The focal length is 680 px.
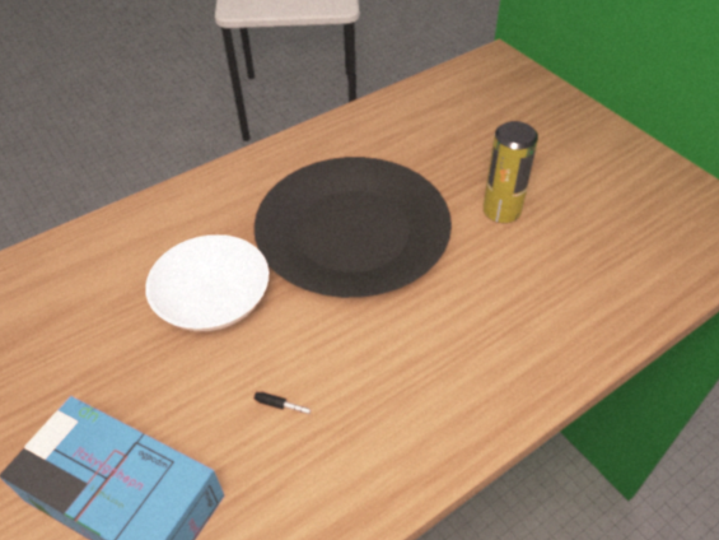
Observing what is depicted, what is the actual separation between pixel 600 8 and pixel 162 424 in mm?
835

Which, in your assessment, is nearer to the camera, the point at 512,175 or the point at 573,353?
the point at 573,353

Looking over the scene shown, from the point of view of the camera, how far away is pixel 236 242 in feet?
2.77

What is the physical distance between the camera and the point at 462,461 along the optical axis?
2.258 feet

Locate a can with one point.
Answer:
(509, 171)

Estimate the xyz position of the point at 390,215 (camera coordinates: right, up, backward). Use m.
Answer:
(0.041, 0.073, -0.917)

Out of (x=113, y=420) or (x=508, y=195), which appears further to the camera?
(x=508, y=195)

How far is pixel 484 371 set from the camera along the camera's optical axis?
29.85 inches

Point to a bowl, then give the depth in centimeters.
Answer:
(208, 283), 84.6 centimeters

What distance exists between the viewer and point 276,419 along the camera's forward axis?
0.72m

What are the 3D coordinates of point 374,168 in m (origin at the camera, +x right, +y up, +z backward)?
(0.022, 0.143, -0.962)

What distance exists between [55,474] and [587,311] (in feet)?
1.96

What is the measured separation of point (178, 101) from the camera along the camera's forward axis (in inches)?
101.24

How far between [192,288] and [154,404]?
0.523 feet

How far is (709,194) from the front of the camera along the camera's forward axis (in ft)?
3.08

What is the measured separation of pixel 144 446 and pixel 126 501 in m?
0.05

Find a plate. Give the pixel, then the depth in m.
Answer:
(353, 227), 0.904 m

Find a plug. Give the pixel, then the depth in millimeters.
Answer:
(278, 403), 724 millimeters

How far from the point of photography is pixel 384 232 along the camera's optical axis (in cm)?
89.7

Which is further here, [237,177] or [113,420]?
[237,177]

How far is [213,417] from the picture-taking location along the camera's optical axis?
72.9cm
